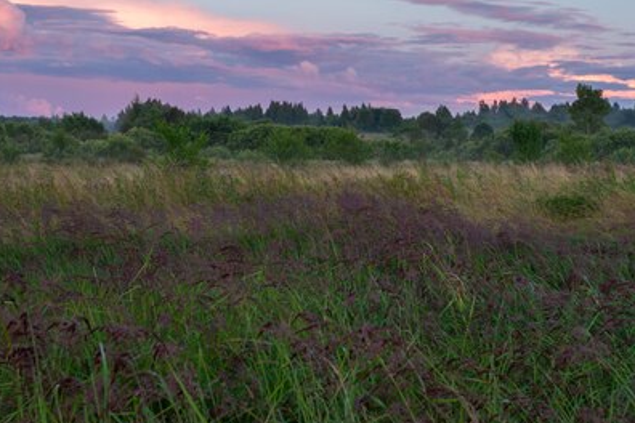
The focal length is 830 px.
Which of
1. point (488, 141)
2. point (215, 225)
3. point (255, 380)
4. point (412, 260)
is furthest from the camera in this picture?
point (488, 141)

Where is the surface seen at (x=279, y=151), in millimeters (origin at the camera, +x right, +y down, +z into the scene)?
(-1406, -2266, 31535)

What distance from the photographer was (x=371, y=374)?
3.29m

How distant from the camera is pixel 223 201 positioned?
11.7 meters

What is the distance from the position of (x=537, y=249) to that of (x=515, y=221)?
2.57 m

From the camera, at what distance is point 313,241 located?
7421 millimetres

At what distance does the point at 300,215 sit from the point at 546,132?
5467 cm

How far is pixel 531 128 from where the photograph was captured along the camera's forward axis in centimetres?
3242

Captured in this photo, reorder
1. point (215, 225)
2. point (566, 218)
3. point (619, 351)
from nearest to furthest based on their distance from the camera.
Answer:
1. point (619, 351)
2. point (215, 225)
3. point (566, 218)

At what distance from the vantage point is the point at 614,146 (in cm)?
5612

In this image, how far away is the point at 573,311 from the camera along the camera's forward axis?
4467mm

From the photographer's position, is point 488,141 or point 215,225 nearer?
point 215,225

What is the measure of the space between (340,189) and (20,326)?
8.62 meters

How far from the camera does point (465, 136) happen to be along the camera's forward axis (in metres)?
73.0

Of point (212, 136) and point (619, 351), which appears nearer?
point (619, 351)

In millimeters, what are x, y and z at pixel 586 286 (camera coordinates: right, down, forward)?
(1726, 480, 5271)

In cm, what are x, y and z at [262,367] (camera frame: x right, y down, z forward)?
(-23, 67, 360)

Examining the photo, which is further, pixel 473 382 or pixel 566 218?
pixel 566 218

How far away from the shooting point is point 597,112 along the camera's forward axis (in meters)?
53.3

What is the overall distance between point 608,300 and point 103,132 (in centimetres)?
6158

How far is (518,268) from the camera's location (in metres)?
6.23

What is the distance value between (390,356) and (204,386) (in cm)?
81

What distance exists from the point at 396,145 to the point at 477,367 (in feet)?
168
